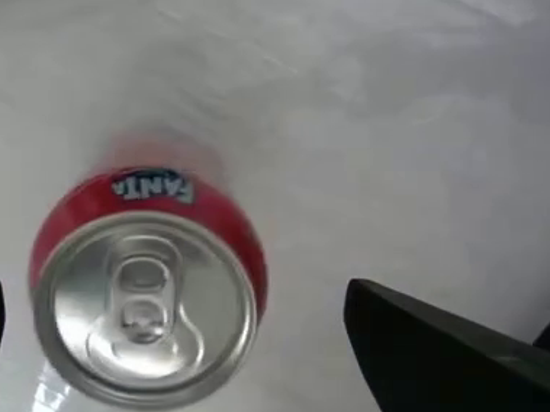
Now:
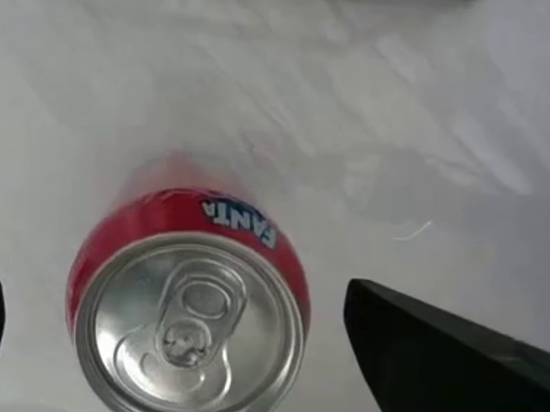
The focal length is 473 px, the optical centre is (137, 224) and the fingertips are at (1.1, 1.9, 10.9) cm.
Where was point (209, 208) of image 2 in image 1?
[118, 187]
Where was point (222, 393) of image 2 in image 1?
[198, 355]
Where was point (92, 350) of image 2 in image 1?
[66, 354]
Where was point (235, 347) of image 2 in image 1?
[192, 308]
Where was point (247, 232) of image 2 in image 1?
[160, 197]
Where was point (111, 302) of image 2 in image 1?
[64, 305]
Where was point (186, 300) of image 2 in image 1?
[127, 280]
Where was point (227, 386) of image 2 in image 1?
[200, 347]
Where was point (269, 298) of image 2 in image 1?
[204, 252]
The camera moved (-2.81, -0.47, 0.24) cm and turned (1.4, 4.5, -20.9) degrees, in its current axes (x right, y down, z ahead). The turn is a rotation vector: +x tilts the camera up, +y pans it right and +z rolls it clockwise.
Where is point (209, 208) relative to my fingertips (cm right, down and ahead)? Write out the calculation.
In image 1: (118, 187)
Lens distortion: small
Corrected for the turn = (118, 187) rotated by (-1.4, -4.5, 20.9) degrees = (94, 187)
Shift in x = 94 - 209 = -115 px
Pixels from centre = 94 - 137 = -43 px
Depth = (focal length · move right - pixels from centre · move ahead) / shift = (473 · (-2.81) - (-43) · 0.24) / (-115) = (-1329.13 - (-10.32)) / (-115) = -1318.81 / (-115) = 11.5 cm
Right of the camera = (x - centre x) · depth / focal length = (209 - 137) · 11.5 / 473 = 1.8 cm
Down from the camera = (y - centre y) · depth / focal length = (208 - 224) · 11.5 / 473 = -0.4 cm
From the fingertips = (right, down, depth) - fingertips = (1.8, -0.4, 11.5) - (1.1, 1.9, 10.9) = (0.7, -2.3, 0.6) cm
Between the fingers? no
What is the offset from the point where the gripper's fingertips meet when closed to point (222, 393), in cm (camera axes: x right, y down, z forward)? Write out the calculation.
In image 1: (198, 355)
Lens distortion: small
Corrected for the turn = (198, 355) rotated by (-1.4, -4.5, 20.9) degrees = (109, 373)
Shift in x = 109 - 222 = -113 px
Pixels from centre = 109 - 137 = -28 px
Depth = (focal length · move right - pixels from centre · move ahead) / shift = (473 · (-2.81) - (-28) · 0.24) / (-113) = (-1329.13 - (-6.72)) / (-113) = -1322.41 / (-113) = 11.7 cm
Right of the camera = (x - centre x) · depth / focal length = (222 - 137) · 11.7 / 473 = 2.1 cm
Down from the camera = (y - centre y) · depth / focal length = (393 - 224) · 11.7 / 473 = 4.2 cm
From the fingertips = (right, down, depth) - fingertips = (2.1, 4.2, 11.7) - (1.1, 1.9, 10.9) = (1.0, 2.3, 0.8) cm
Between the fingers? no
